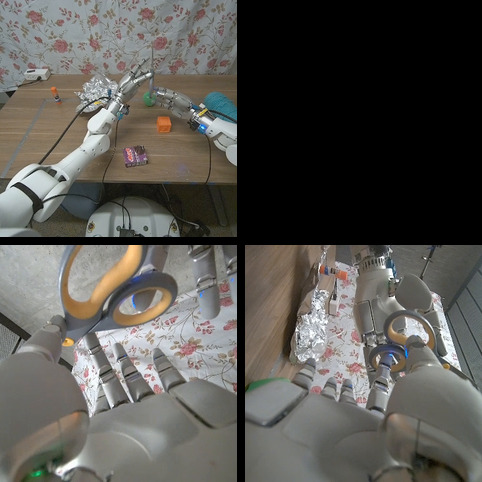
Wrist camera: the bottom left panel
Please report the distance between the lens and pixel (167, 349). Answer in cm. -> Approximately 66.3 cm.
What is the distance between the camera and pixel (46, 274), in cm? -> Maybe 83.2 cm.
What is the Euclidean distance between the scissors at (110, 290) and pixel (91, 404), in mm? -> Just about 649 mm.
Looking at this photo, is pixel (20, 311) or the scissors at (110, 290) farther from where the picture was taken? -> Pixel (20, 311) is farther.
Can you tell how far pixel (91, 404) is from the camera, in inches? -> Pixel (91, 404) sits about 27.3 in away.
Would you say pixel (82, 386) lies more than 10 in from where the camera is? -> yes
